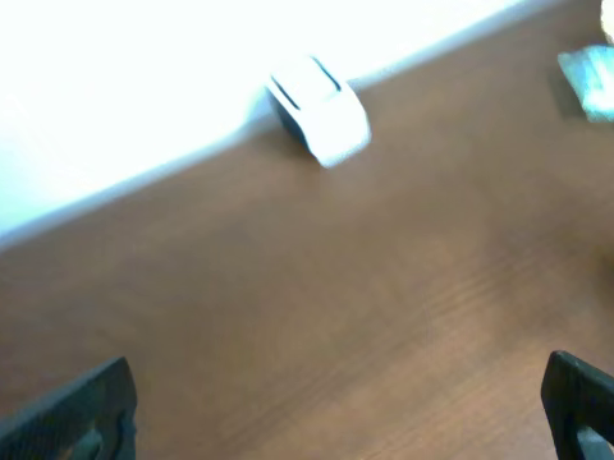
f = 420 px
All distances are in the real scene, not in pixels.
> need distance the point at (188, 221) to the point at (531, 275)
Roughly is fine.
roughly 41 cm
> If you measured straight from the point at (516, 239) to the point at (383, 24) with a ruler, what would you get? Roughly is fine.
Approximately 40 cm.
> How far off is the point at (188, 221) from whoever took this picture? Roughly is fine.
Roughly 55 cm from the viewpoint.
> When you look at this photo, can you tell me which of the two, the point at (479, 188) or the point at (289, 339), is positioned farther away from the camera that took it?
Probably the point at (479, 188).
